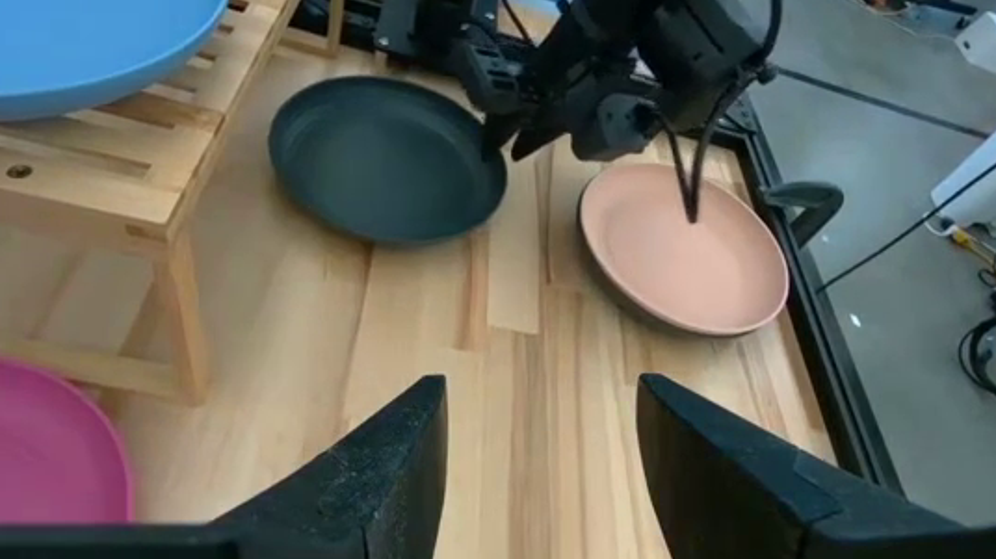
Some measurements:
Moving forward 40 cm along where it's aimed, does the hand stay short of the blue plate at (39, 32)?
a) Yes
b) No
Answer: b) No
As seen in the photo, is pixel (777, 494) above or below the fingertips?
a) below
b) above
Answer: a) below
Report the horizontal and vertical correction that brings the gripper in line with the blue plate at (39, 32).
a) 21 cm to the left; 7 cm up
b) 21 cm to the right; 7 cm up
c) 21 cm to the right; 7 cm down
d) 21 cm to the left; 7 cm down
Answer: a) 21 cm to the left; 7 cm up
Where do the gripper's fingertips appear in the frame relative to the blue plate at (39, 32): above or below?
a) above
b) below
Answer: b) below
